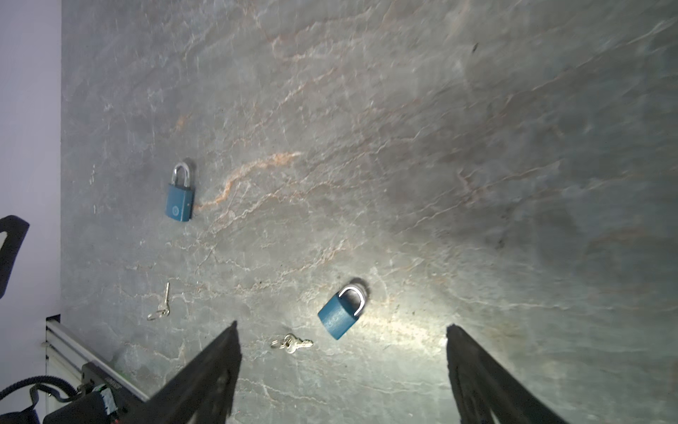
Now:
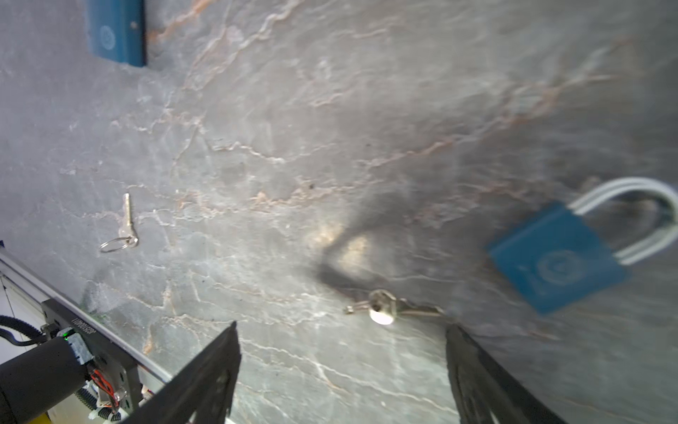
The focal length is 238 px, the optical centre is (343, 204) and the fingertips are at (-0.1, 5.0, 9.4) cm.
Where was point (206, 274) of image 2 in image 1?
[207, 332]
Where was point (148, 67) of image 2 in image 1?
[191, 220]
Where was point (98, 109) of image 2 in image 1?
[160, 235]
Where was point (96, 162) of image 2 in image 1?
[152, 263]
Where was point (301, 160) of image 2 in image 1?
[256, 270]
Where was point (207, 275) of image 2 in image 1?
[208, 332]
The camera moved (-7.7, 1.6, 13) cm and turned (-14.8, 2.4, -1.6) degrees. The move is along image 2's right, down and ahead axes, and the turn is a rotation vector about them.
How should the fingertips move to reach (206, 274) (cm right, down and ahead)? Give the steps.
Same point in image 1: (207, 332)
Lens distortion: small, but non-square pixels can throw off triangulation
Depth by eye: about 15.8 cm
Right of the camera: about -9.1 cm
Down from the camera: about 4.3 cm
Offset = (right, down, depth) - fingertips = (-9.1, 4.3, 15.8) - (-0.1, 5.0, 9.4) = (-9.0, -0.7, 6.4) cm
Between the fingers? no
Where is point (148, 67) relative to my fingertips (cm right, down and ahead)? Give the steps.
Same point in image 1: (191, 220)
Lens distortion: small, but non-square pixels can throw off triangulation
Depth by eye: about 13.8 cm
Right of the camera: about -11.4 cm
Down from the camera: about -7.4 cm
Offset = (right, down, depth) - fingertips = (-11.4, -7.4, 13.8) - (-0.1, 5.0, 9.4) = (-11.3, -12.4, 4.4) cm
Between the fingers? no
